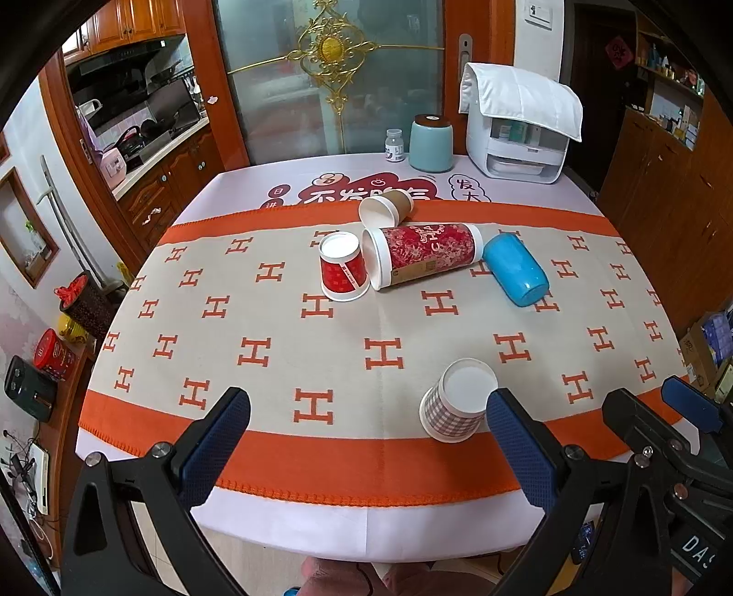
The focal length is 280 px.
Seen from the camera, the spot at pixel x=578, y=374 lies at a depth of 0.298 m.
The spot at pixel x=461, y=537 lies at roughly 0.207 m from the camera.
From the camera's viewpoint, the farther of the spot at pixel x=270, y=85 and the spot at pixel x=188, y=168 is the spot at pixel x=188, y=168.
